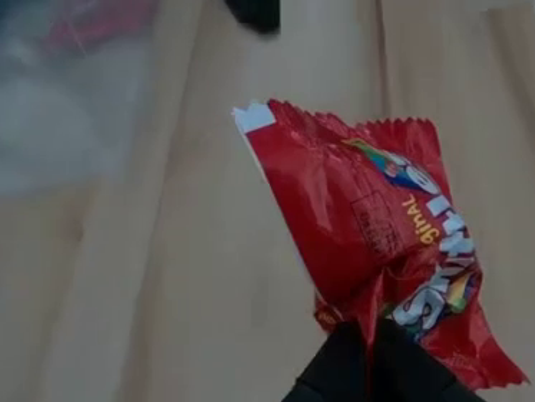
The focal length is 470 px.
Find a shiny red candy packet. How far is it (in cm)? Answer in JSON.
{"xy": [383, 230], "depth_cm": 9.7}
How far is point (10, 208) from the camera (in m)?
0.301
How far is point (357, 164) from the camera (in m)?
0.100
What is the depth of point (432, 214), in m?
0.102
